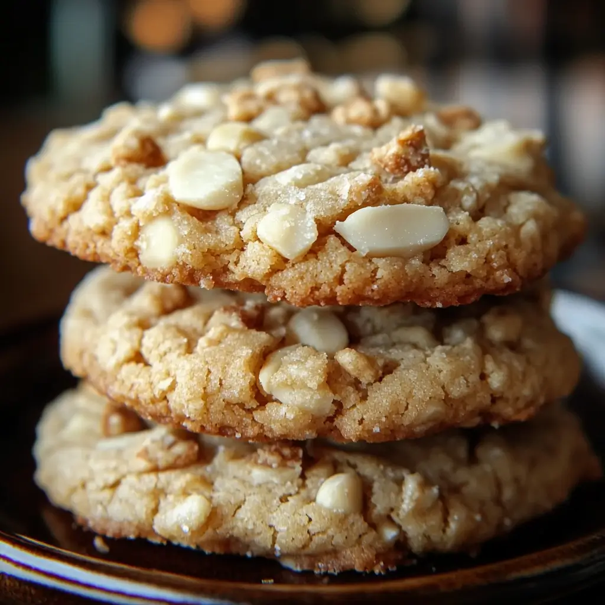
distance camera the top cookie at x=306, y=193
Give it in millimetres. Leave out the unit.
143

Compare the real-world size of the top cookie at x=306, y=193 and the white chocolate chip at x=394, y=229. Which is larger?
top cookie

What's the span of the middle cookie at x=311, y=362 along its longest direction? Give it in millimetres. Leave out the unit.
72

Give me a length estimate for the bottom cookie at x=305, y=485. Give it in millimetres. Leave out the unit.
80

